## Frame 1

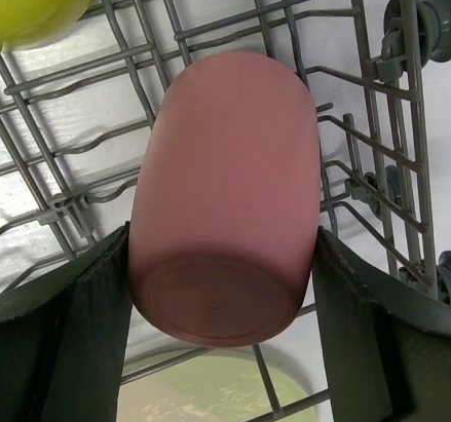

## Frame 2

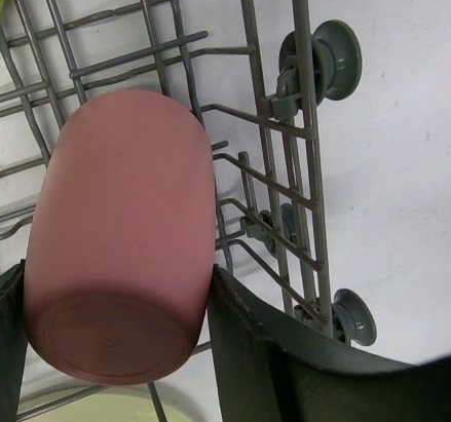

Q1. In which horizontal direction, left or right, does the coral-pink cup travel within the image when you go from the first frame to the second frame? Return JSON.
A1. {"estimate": "left"}

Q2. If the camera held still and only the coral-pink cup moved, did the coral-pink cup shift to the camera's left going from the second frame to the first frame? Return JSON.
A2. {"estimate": "no"}

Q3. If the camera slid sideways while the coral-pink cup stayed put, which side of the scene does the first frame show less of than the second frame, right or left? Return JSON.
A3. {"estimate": "right"}

